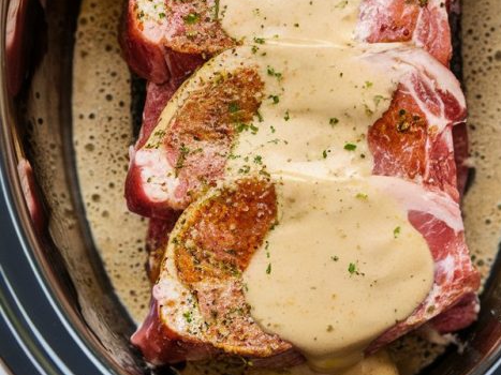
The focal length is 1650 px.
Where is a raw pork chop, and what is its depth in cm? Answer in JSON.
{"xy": [229, 251], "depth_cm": 68.5}
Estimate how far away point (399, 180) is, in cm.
68.6
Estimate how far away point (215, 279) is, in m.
0.69
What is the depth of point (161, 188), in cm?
69.1
